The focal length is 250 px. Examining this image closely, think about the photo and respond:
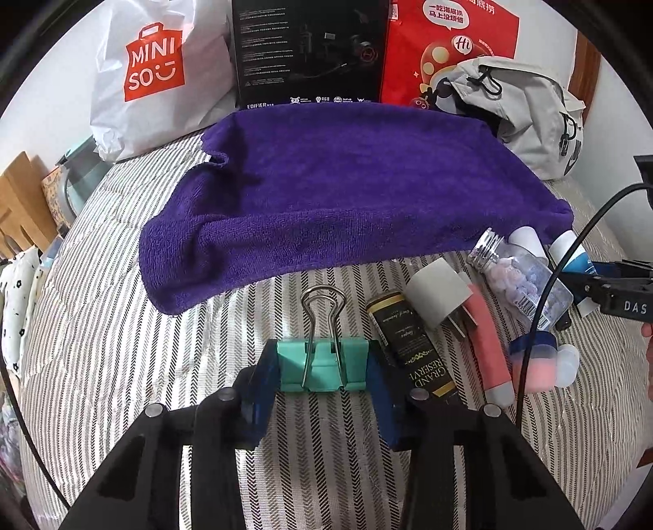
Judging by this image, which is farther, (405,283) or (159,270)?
(405,283)

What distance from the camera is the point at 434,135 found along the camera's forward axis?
0.853 feet

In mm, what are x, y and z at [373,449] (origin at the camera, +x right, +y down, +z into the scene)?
(24, 79, 98)

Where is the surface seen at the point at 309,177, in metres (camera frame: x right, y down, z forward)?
(-0.011, -0.090, 0.200)

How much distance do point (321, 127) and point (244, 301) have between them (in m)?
0.222

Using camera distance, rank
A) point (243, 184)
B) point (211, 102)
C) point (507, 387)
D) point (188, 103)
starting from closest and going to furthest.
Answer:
point (507, 387), point (243, 184), point (188, 103), point (211, 102)

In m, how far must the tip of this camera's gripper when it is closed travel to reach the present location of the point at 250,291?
0.054

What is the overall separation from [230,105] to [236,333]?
341 mm

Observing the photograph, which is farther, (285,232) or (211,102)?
(211,102)

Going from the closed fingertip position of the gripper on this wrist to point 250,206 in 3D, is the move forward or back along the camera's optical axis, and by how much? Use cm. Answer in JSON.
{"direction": "forward", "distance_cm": 4.8}

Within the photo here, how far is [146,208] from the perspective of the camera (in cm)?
19.5

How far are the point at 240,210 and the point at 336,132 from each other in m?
0.160

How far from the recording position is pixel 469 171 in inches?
8.78

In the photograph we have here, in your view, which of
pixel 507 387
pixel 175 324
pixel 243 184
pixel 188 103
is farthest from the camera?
pixel 188 103

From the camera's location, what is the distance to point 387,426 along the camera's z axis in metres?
0.069

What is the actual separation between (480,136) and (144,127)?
0.454 meters

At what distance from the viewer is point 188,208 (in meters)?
0.129

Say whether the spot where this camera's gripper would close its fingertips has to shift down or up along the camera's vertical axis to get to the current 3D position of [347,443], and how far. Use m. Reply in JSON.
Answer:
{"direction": "down", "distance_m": 0.041}

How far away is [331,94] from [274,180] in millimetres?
220

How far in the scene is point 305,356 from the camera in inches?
4.37

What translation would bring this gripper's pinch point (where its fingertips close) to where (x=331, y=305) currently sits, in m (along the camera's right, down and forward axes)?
(0.005, -0.022, 0.011)

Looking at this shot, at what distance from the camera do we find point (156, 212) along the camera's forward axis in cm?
19.2

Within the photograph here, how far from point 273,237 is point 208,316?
0.060 meters

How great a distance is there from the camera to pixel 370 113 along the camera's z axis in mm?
248

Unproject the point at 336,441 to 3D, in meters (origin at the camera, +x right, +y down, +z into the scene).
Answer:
(0.007, 0.074, 0.101)

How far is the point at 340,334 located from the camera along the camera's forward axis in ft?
0.431
